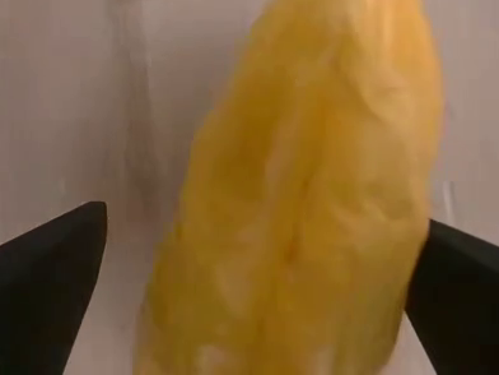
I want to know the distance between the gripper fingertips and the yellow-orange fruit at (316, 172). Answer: around 42 mm
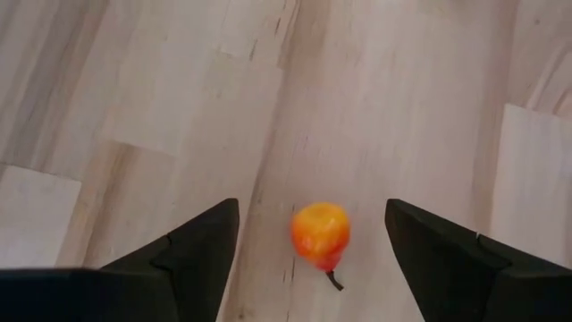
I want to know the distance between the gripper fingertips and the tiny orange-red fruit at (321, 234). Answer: around 31 mm
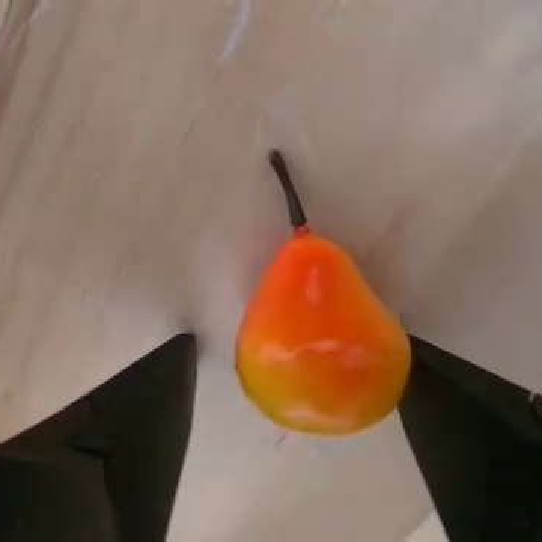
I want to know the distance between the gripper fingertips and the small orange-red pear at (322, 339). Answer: around 33 mm
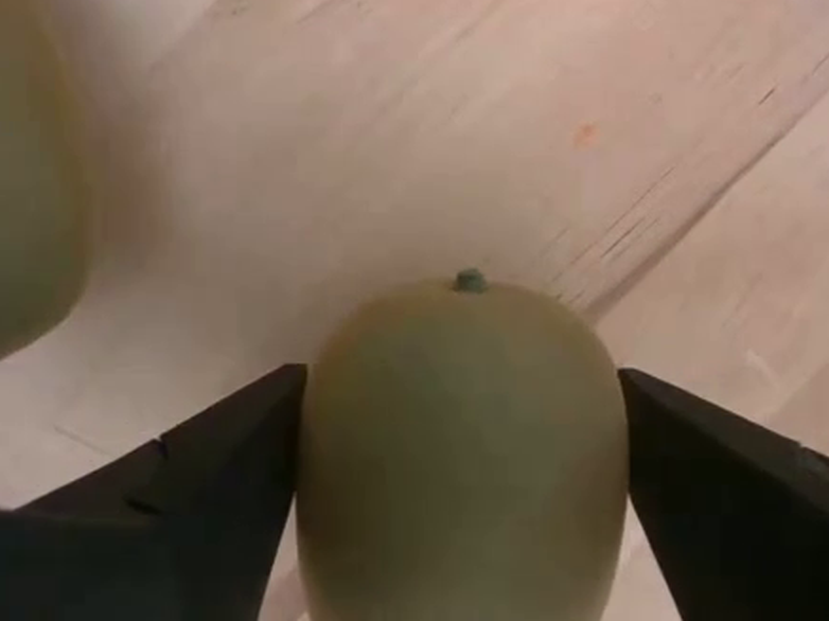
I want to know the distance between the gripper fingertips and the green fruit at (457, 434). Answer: around 31 mm
